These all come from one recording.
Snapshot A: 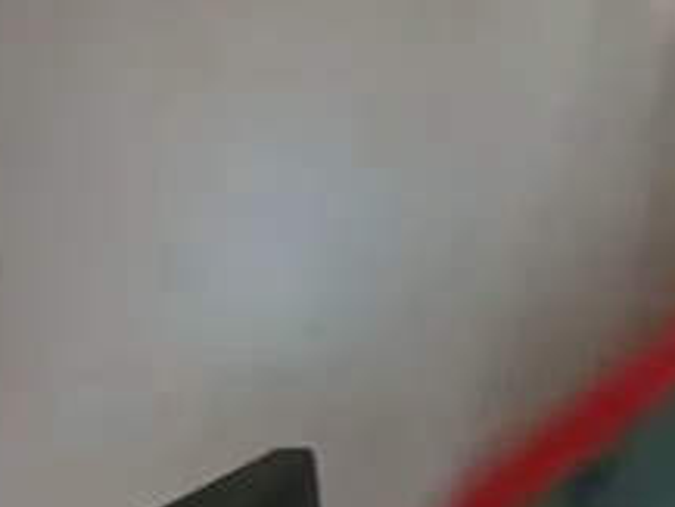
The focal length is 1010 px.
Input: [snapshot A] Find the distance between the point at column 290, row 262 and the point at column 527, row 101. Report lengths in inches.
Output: 1.6 inches
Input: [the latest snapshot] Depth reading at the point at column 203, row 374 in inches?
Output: 5.9 inches
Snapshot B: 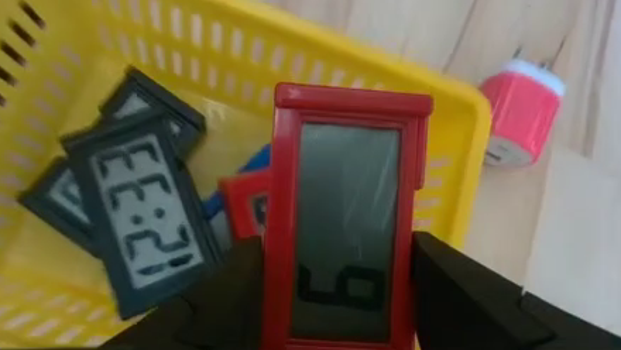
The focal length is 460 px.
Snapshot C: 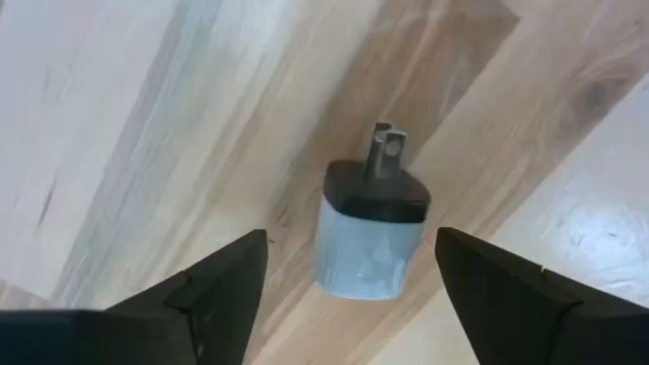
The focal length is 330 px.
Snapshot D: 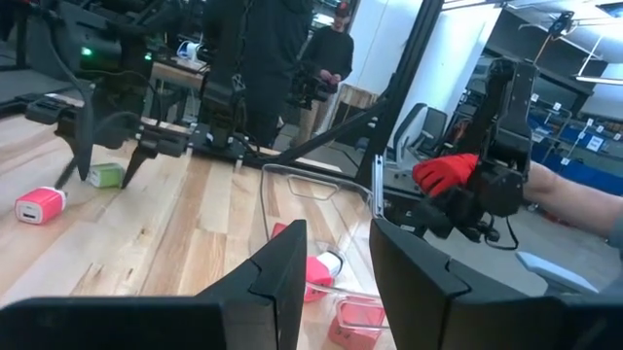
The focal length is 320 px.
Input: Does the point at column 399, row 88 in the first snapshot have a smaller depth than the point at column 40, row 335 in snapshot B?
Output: No
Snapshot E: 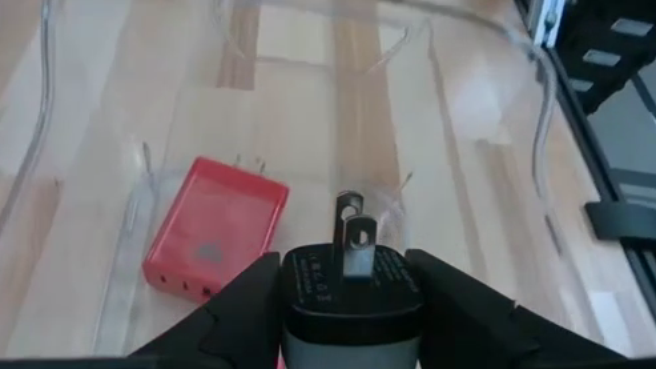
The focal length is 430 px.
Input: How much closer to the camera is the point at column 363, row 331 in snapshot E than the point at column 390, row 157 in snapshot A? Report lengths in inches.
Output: 2.7 inches
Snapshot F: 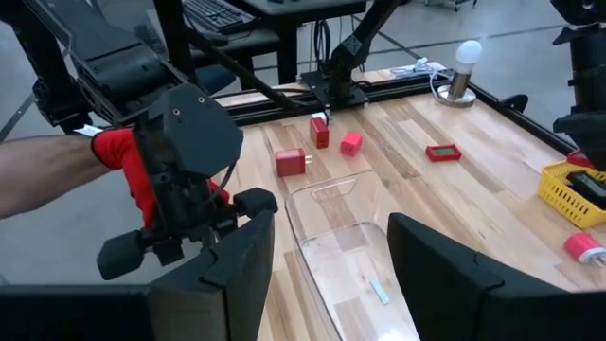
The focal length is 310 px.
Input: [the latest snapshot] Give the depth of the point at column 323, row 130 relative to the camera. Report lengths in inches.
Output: 26.0 inches
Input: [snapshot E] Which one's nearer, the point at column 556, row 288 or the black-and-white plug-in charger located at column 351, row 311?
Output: The black-and-white plug-in charger located at column 351, row 311
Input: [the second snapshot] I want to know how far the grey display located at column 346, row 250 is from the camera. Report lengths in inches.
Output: 3.7 inches
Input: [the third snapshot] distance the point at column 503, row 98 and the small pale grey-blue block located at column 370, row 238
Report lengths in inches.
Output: 2.6 inches
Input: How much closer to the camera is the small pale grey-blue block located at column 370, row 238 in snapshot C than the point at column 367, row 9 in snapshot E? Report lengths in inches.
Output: 10.2 inches
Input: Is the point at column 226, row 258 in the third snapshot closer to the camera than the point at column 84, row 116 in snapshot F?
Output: Yes
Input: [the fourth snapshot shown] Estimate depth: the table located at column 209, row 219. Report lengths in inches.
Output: 18.6 inches
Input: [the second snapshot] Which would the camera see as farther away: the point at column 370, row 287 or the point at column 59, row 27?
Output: The point at column 59, row 27
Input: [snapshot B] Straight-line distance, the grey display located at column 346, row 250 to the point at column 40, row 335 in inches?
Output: 3.4 inches
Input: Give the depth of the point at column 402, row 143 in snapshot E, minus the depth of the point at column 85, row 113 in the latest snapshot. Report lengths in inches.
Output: -14.2 inches
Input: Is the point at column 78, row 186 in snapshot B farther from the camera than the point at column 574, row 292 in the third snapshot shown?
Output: Yes
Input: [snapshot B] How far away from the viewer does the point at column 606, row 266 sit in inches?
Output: 8.3 inches
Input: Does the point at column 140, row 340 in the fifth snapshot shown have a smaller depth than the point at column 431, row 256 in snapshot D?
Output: No
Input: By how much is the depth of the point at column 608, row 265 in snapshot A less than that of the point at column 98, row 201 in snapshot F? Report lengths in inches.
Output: 66.0 inches
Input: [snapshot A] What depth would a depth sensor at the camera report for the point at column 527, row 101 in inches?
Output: 5.7 inches
